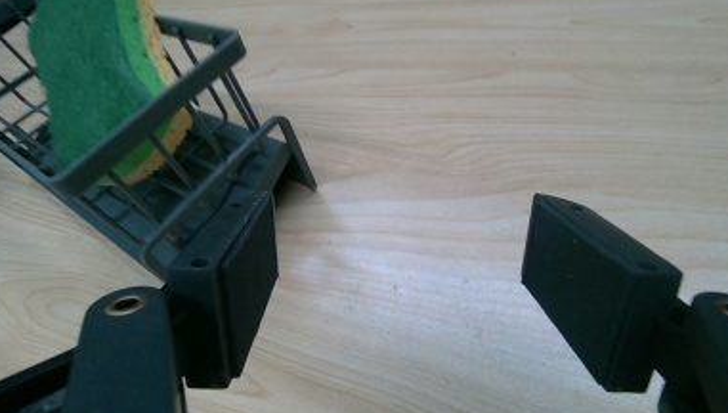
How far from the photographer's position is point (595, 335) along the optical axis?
7.6cm

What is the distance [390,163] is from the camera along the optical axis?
249mm

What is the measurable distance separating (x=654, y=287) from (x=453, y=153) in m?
0.180

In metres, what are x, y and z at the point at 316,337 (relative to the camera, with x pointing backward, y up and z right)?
(-0.192, -0.061, -0.022)

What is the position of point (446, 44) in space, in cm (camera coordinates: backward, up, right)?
(-31.1, 12.1, 6.2)

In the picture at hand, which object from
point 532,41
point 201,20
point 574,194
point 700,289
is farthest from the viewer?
point 201,20

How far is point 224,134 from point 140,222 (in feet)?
0.206

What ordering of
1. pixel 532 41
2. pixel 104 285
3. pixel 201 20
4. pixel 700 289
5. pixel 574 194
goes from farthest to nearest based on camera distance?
pixel 201 20 > pixel 532 41 > pixel 104 285 > pixel 574 194 > pixel 700 289

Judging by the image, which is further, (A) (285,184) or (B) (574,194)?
(A) (285,184)

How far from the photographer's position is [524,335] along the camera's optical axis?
0.568 ft

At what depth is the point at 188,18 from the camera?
44.2 centimetres

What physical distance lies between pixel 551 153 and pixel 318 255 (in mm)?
139

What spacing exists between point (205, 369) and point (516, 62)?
0.279m

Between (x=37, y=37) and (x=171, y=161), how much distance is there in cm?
10.6

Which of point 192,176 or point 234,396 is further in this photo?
point 192,176

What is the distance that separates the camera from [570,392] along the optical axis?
15.7cm

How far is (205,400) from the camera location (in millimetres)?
185

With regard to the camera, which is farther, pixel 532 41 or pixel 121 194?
pixel 532 41

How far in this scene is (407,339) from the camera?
18.2cm

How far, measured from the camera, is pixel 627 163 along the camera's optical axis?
21.3 cm

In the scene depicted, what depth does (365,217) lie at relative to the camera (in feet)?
0.748

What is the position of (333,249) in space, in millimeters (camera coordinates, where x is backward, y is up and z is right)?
(-220, -23, -16)

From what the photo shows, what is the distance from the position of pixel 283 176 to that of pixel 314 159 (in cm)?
2.2
